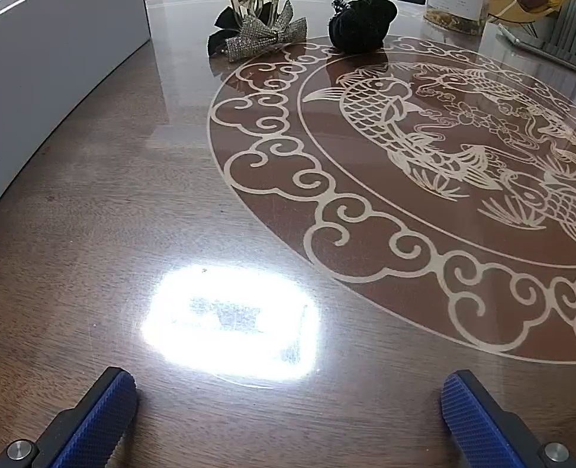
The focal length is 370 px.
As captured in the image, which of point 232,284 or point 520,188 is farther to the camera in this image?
point 520,188

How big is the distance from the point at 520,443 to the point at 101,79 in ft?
1.118

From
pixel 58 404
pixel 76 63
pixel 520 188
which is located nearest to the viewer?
pixel 58 404

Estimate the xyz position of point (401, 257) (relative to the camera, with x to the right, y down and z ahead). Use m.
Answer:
(0.047, 0.009, 0.145)

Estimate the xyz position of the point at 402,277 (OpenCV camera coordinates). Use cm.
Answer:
(4.5, 1.7, 13.9)

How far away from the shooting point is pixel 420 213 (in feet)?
0.530

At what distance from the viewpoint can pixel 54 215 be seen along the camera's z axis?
6.36 inches

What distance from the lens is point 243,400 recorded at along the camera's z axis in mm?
108

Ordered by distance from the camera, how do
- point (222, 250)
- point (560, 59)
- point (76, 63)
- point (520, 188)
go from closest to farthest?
1. point (222, 250)
2. point (520, 188)
3. point (76, 63)
4. point (560, 59)

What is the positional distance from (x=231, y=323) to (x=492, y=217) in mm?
134

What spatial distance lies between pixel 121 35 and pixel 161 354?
29.3cm

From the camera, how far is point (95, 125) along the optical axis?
0.707 feet

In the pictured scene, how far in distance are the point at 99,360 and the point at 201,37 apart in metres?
0.313

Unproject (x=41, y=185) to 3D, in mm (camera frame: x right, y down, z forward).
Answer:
(-144, -32, 179)

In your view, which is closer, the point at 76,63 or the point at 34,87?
the point at 34,87

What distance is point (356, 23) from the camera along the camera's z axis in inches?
10.14

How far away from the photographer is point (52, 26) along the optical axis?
183 mm

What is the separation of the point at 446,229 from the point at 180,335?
0.122 m

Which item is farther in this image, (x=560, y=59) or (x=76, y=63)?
(x=560, y=59)

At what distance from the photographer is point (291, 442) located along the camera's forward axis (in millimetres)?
99

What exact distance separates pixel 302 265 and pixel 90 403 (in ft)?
0.301

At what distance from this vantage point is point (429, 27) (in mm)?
365

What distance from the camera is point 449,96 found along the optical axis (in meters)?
0.241
